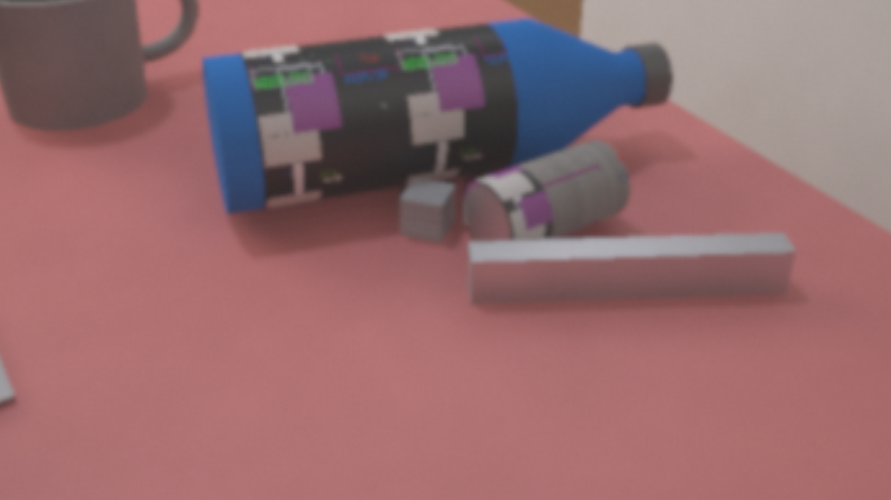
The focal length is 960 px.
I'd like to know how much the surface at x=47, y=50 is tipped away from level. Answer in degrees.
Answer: 87
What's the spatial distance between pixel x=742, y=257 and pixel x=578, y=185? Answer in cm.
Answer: 6.7
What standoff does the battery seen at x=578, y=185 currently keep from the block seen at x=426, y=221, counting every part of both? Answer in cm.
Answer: 0.7
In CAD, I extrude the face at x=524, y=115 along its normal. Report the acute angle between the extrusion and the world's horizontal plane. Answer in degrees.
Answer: 9
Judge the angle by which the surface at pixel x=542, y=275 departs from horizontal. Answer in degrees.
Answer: 90
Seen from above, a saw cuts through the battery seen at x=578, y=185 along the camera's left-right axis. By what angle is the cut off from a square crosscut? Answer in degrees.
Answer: 55
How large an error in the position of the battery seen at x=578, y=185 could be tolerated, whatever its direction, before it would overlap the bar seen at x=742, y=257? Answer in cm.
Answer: 0.5
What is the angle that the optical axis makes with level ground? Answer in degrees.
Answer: 34
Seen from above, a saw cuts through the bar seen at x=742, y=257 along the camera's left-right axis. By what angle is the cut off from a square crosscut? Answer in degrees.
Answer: 86
